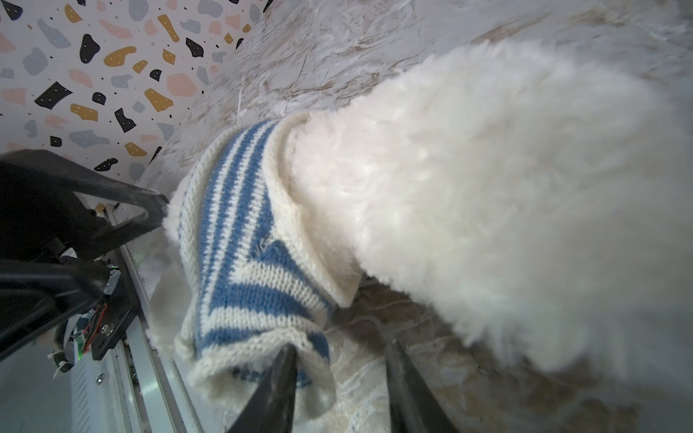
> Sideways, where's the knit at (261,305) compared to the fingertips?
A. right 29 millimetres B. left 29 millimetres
B.
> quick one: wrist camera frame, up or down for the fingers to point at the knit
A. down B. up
B.
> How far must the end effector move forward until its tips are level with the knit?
6 millimetres
